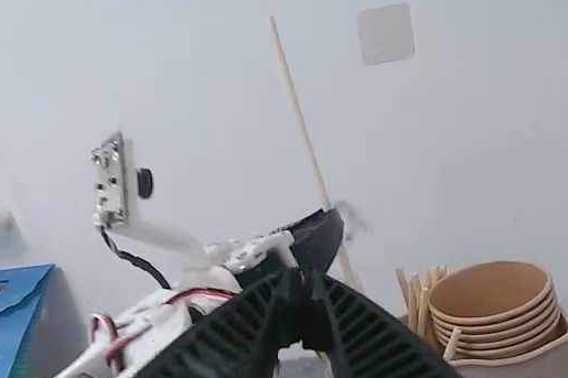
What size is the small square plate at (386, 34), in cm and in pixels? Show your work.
Real size ~ 5.6 cm
Edge pixels: (358, 38), (413, 29)
Size in the image = sqrt((413 - 358)**2 + (38 - 29)**2) = 56 px
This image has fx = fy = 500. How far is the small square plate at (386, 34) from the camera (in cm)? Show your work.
Distance from the camera = focal length * real size / size in the image = 500 * 5.6 / 56 = 50.0 cm
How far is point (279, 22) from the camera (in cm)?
52.2
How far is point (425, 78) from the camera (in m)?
0.52
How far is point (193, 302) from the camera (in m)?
0.23
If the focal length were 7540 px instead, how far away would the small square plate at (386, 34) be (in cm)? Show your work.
Distance from the camera = focal length * real size / size in the image = 7540 * 5.6 / 56 = 754.0 cm
